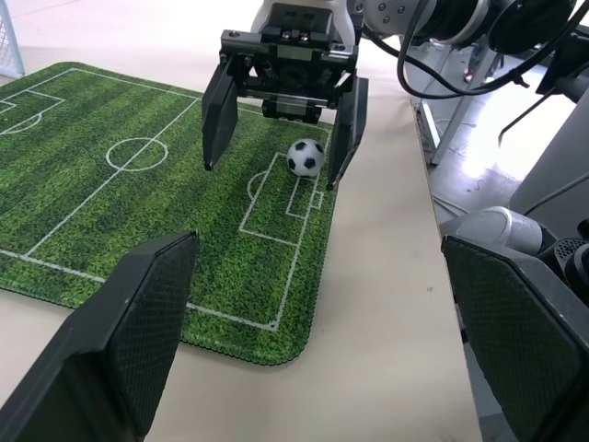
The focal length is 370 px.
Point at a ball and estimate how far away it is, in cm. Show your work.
Pixel: (306, 156)
Opposite edges: (305, 138), (305, 177)
Span in pixels = 177 - 138 = 39 px
Actual span ~ 2.2 cm
Distance = focal length * actual span / span in pixels = 370 * 2.2 / 39 = 20.9 cm
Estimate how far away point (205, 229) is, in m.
0.17
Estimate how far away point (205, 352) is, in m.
0.13
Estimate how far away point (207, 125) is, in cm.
18.4
